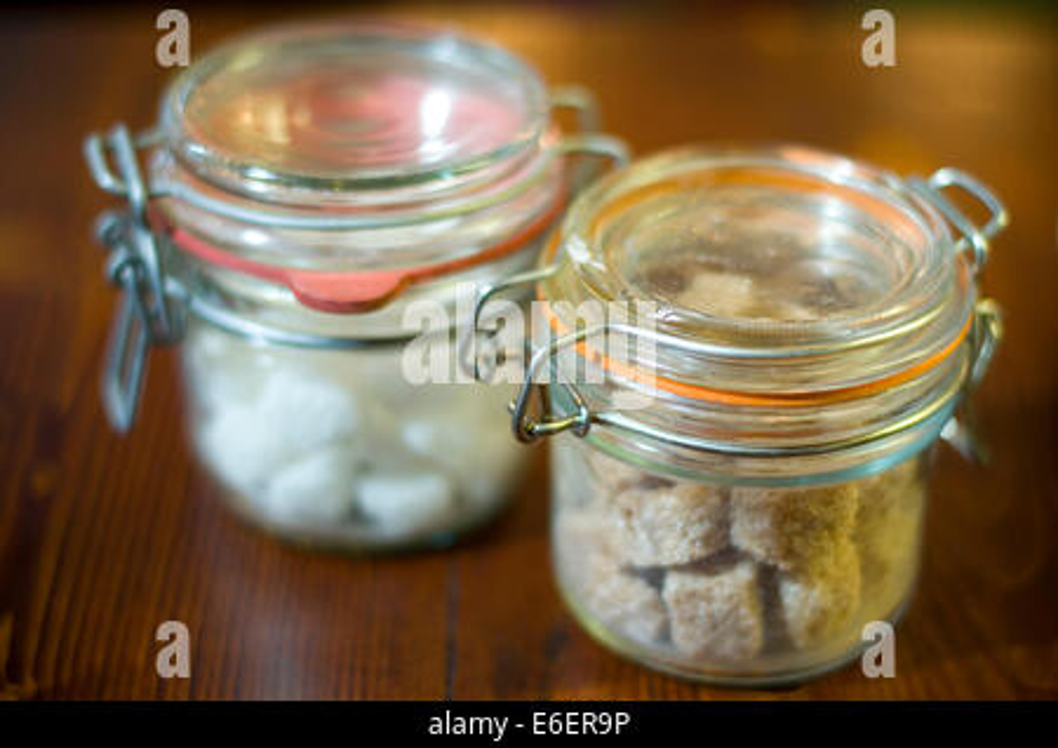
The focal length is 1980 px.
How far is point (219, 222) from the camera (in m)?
0.395
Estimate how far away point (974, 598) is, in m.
0.408
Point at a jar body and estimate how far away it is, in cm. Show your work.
Position in the image: (734, 563)
Edge pixels: (556, 553), (913, 577)
Span in pixels = sqrt((913 - 556)^2 + (577 - 553)^2) = 358 px
Physical span ≈ 6.8 cm
Depth = focal length * physical span / span in pixels = 1980 * 6.8 / 358 = 37.6 cm
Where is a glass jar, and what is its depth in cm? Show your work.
Position in the image: (337, 269)
Edge pixels: (304, 542), (365, 24)
Span in pixels = sqrt((365 - 304)^2 + (542 - 24)^2) = 522 px
Physical span ≈ 10.7 cm
Depth = focal length * physical span / span in pixels = 1980 * 10.7 / 522 = 40.6 cm
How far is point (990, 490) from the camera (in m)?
0.438
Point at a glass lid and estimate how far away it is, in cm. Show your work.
Position in the image: (769, 266)
Edge pixels: (558, 238), (972, 295)
Span in pixels = sqrt((972 - 558)^2 + (295 - 238)^2) = 418 px
Physical span ≈ 8.0 cm
Depth = focal length * physical span / span in pixels = 1980 * 8.0 / 418 = 37.9 cm
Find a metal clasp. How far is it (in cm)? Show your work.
Position in the image: (130, 274)
Edge pixels: (123, 125), (130, 426)
Span in pixels = sqrt((130 - 123)^2 + (426 - 125)^2) = 301 px
Physical span ≈ 6.3 cm
Depth = focal length * physical span / span in pixels = 1980 * 6.3 / 301 = 41.4 cm
